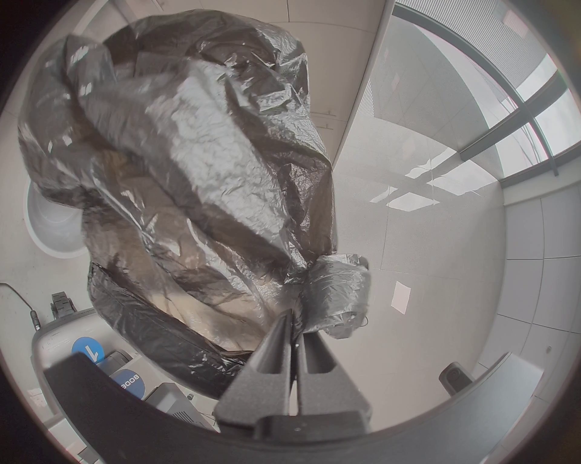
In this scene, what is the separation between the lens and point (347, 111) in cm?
48.1

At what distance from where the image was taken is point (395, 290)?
0.81 m

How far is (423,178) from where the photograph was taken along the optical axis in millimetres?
879

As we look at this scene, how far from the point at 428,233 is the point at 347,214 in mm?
583

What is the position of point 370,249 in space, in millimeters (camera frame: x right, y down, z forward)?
(465, 98, 857)

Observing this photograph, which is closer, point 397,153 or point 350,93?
point 350,93

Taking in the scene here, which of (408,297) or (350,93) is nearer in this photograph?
(350,93)

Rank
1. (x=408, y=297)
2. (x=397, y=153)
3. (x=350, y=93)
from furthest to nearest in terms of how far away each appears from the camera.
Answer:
(x=397, y=153)
(x=408, y=297)
(x=350, y=93)

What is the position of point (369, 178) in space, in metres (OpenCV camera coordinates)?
(0.502, -0.349, 0.917)

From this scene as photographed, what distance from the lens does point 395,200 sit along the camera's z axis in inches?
34.66

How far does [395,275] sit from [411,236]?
27.5cm

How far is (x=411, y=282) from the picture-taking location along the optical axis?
807mm

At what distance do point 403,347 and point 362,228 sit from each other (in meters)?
0.86

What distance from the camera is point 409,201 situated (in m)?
0.87

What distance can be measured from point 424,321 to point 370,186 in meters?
0.98

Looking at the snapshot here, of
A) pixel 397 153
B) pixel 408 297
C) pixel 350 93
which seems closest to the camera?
pixel 350 93

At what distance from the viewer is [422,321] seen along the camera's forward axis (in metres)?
0.76

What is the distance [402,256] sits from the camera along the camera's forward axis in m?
0.83

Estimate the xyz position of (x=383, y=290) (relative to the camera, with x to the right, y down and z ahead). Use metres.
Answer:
(0.547, 0.342, 0.820)

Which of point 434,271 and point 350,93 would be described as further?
point 434,271

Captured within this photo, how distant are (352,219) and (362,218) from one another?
6.7 centimetres

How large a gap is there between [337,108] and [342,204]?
538 mm

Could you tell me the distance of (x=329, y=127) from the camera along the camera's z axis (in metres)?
0.60
